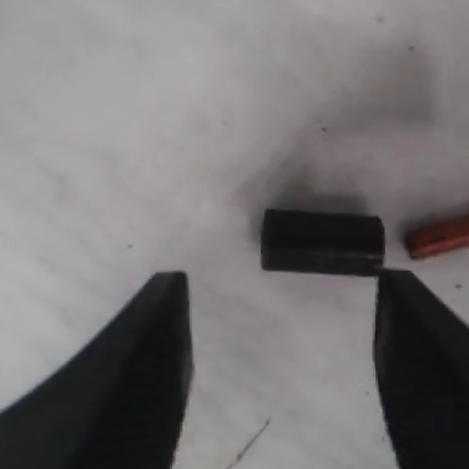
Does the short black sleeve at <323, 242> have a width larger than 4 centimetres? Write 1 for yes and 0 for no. 0
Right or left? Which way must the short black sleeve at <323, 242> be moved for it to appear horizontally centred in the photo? Left
